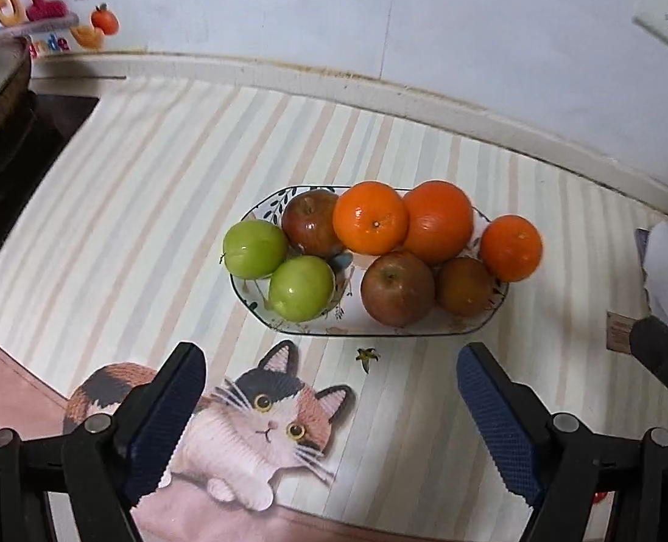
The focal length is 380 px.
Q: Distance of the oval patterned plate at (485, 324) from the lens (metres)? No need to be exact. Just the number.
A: 0.32
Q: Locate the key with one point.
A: no key in view
